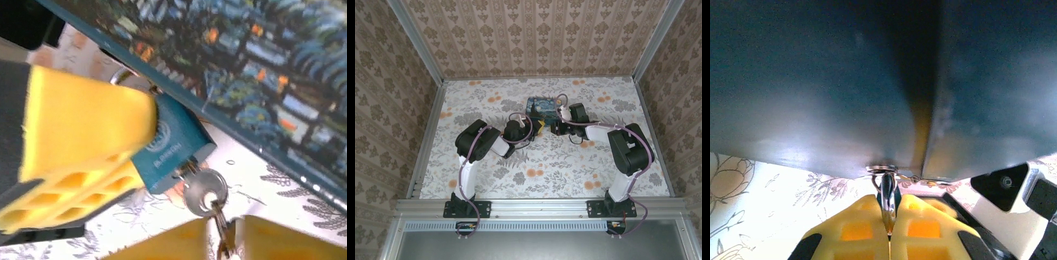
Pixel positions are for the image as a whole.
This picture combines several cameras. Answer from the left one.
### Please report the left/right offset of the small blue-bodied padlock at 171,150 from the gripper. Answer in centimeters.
Around 1.6 cm to the left.

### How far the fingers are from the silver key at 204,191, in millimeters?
I'd put it at 13 mm.

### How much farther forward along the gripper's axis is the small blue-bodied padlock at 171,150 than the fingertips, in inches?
That'd be 0.4 in.

